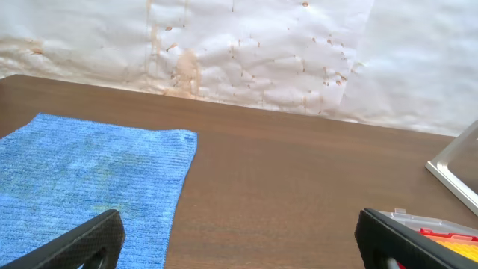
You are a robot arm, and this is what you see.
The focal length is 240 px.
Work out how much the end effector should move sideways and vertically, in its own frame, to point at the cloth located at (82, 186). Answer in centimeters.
Left: 20.9 centimeters, down: 12.6 centimeters.
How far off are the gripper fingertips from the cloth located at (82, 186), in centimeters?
29.6 centimeters.
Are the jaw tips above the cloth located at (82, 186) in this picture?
No.
